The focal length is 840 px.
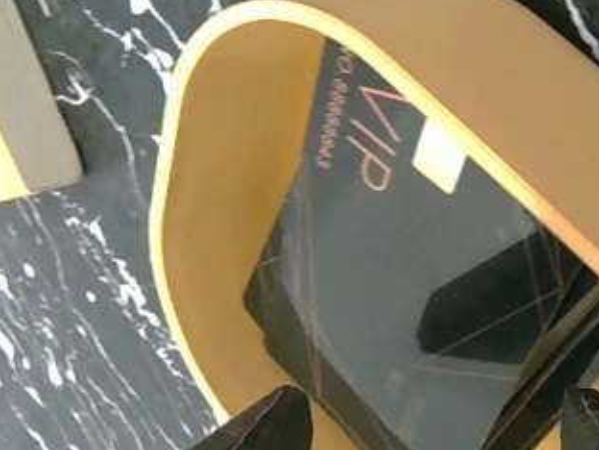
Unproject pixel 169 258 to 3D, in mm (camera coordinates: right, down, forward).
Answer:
(-25, 7, 177)

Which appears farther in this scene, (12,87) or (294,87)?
(12,87)

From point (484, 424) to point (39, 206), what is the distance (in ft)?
0.752

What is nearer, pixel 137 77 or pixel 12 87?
pixel 137 77

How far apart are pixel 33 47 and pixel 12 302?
0.149m

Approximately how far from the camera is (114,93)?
258 mm

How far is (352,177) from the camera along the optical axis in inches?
5.71

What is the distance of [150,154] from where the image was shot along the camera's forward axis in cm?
25.6

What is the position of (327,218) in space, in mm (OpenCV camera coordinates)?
(6, -1, 155)

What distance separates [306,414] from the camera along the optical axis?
0.456 feet

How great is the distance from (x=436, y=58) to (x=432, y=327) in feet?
0.167

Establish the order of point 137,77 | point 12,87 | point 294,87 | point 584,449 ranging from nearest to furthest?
point 584,449 < point 294,87 < point 137,77 < point 12,87

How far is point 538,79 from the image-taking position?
0.116 metres

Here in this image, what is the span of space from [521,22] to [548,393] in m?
0.067

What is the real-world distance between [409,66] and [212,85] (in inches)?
1.88

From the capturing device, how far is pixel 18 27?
28.1 centimetres

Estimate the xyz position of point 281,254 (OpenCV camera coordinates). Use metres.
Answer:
(-0.003, 0.006, 0.171)

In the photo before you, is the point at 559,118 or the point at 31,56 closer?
the point at 559,118

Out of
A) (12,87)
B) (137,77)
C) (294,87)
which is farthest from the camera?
(12,87)

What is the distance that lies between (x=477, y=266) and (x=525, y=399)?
0.032m

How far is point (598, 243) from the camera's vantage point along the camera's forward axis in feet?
0.312

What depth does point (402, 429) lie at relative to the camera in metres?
0.162

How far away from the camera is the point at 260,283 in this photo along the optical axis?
7.17 inches
